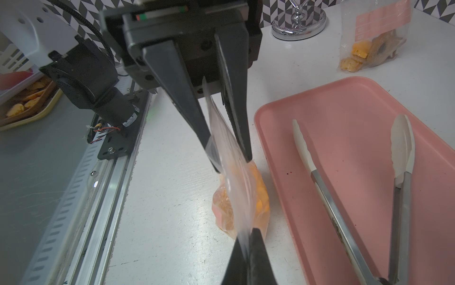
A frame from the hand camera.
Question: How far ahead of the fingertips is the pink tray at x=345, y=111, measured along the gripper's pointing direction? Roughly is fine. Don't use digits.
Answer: ten inches

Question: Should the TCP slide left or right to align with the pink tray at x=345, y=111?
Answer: right

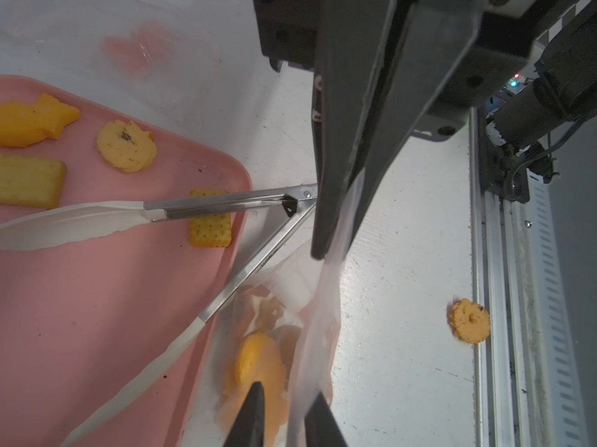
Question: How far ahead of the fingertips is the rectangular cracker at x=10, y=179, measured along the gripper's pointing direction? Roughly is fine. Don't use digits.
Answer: five inches

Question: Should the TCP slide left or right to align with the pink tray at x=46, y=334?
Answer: left

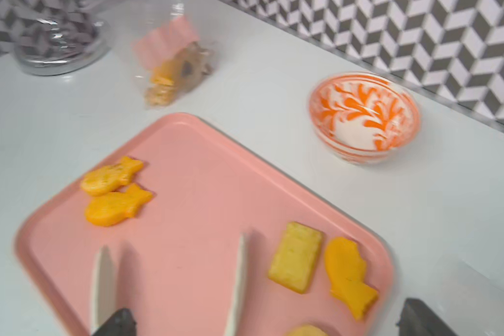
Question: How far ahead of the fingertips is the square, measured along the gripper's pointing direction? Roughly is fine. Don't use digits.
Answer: six inches

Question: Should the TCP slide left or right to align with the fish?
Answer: right

